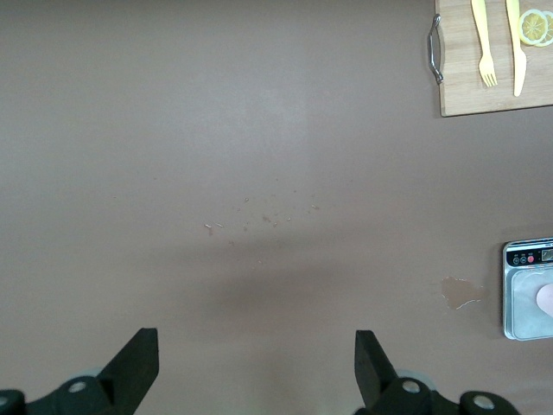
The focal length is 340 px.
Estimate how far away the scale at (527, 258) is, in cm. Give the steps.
Physical size ≈ 20.4 cm
Opposite edges: (527, 239), (527, 340)
Size in the image = 340 − 239 = 101 px
Distance from the camera = focal length × physical size ÷ size in the image = 340 × 20.4 ÷ 101 = 68.7 cm
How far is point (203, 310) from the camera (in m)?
0.655
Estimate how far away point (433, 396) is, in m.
0.100
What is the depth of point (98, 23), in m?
0.570
